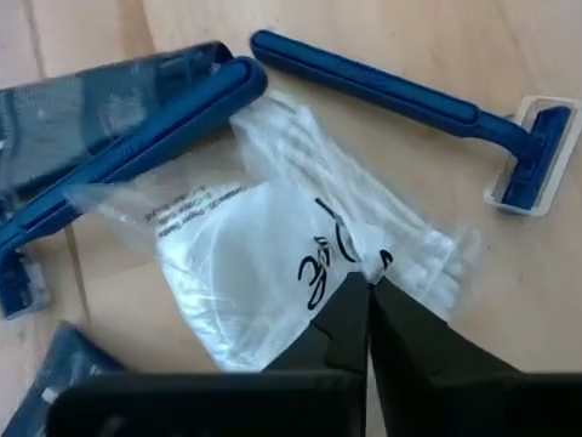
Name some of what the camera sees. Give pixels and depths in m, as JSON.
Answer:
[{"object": "dark navy flat sachet", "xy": [49, 103], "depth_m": 0.142}, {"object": "blue plastic disposable razor", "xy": [426, 115], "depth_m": 0.128}]

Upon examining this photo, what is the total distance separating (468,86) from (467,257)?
6.3 cm

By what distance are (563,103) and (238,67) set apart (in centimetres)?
11.5

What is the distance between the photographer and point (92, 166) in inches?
4.88

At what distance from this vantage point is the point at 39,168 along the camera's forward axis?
14.1cm

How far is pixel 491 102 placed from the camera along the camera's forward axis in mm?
137

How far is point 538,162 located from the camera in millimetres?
121

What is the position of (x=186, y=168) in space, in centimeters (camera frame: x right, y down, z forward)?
(-3.5, -1.7, 13.8)

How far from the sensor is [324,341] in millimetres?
67

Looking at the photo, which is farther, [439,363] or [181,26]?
[181,26]

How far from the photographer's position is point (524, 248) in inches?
4.93

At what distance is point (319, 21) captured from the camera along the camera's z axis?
0.152m

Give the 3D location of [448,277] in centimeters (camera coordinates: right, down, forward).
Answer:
(5.1, 1.9, 12.2)

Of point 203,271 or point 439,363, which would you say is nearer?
point 439,363

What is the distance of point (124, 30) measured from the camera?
162mm

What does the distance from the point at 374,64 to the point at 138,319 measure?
124 mm

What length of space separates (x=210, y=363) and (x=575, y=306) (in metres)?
0.122
